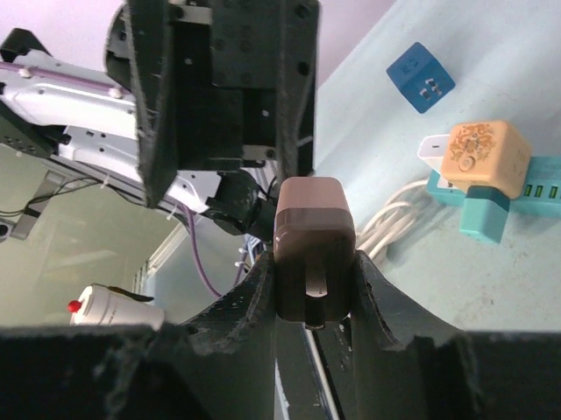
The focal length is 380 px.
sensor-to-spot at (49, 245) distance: 2319 mm
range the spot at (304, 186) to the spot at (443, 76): 425 mm
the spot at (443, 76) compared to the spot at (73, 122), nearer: the spot at (73, 122)
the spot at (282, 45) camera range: 202 mm
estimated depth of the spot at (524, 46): 428 mm
